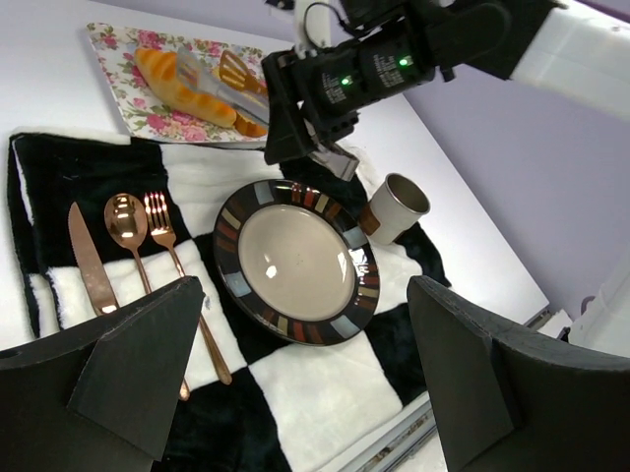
Does the plate @ <296, 261> measure wider than 20 inches across?
Answer: no
The copper knife @ <94, 277> is how far from the camera? (in inches)
Answer: ~13.3 inches
What's the depth to the croissant @ <156, 64>? (in inches)
Answer: ~19.4 inches
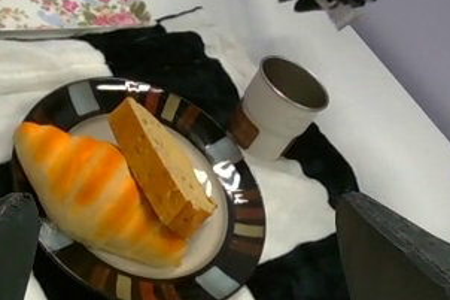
Does the croissant @ <85, 185> measure wider than 6 inches across?
Answer: no
The croissant @ <85, 185> is how far from the camera? (in inches)
Answer: ~15.9 inches
What's the depth to the brown-crusted bread slice @ <161, 166>? (in inches)
Answer: ~16.6 inches
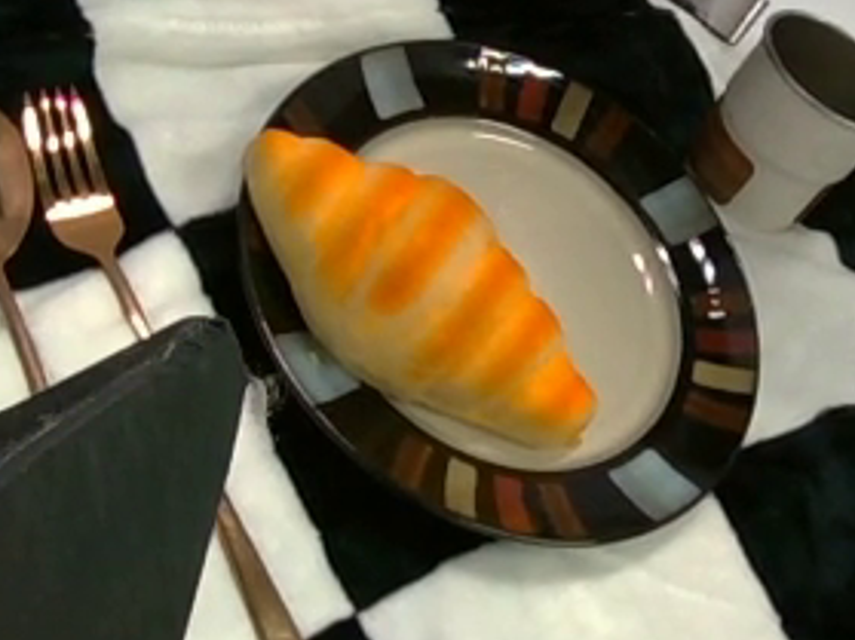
The plate @ <623, 246> is how far from the camera? (in inches)
Answer: ~20.4 inches
What's the depth to the metal cup @ <813, 99>? (in inches)
Answer: ~22.4 inches
